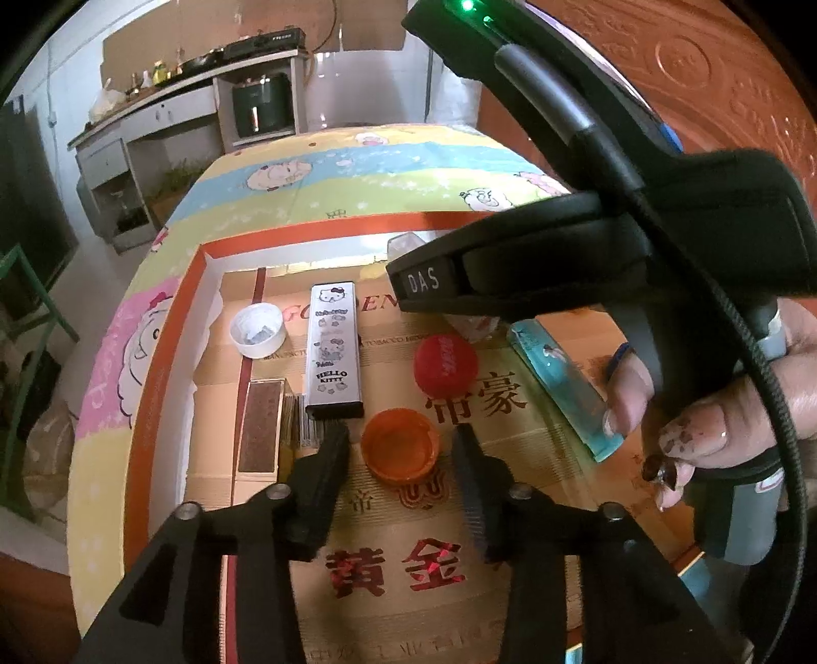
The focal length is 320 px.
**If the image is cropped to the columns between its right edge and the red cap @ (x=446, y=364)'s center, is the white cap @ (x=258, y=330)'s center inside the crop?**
No.

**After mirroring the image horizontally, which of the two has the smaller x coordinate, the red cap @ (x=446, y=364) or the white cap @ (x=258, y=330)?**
The red cap.

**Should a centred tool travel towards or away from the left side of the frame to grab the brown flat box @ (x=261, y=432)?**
Towards.

